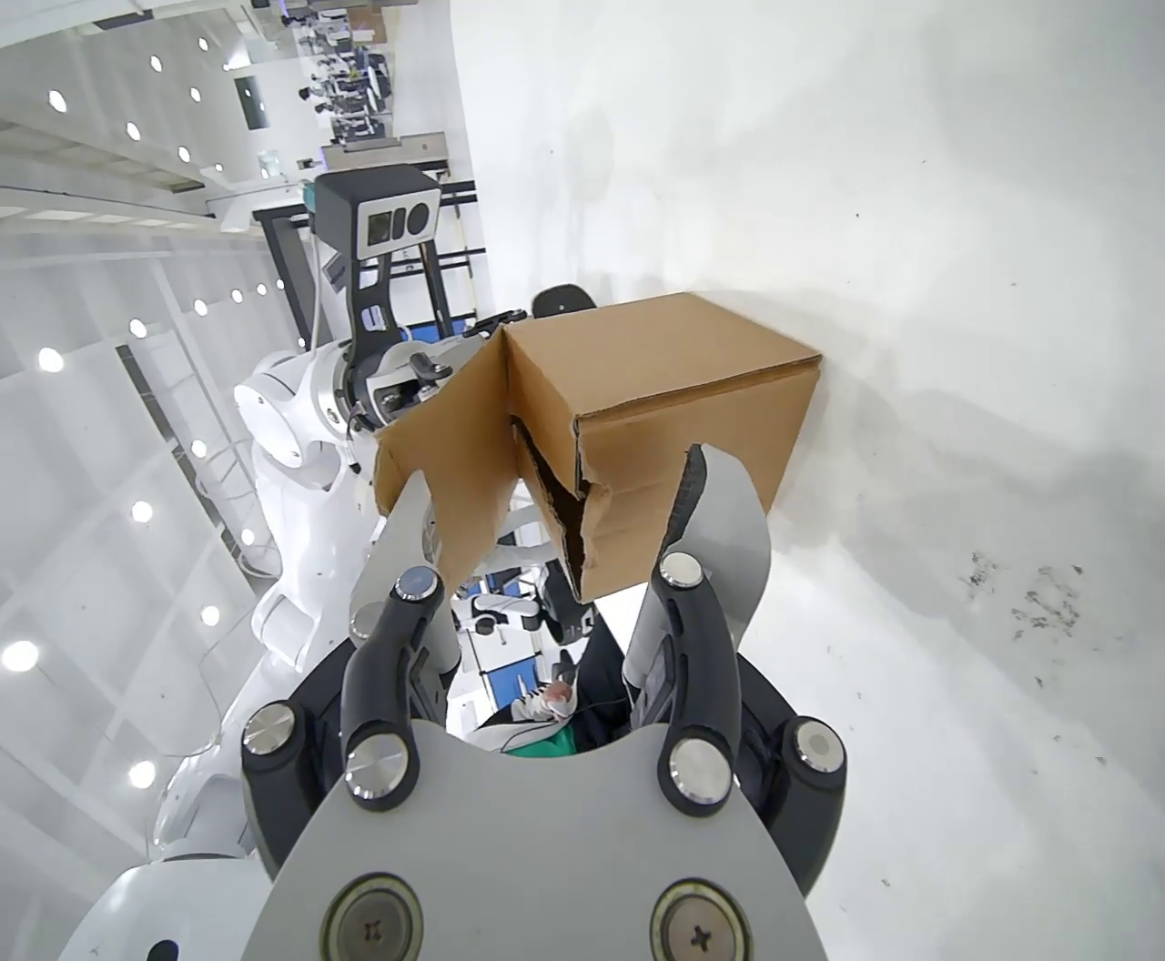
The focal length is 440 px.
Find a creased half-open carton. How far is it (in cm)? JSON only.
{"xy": [592, 405], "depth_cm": 11.4}
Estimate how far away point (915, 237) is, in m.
0.09
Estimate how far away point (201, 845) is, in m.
0.45
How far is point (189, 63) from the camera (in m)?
4.11
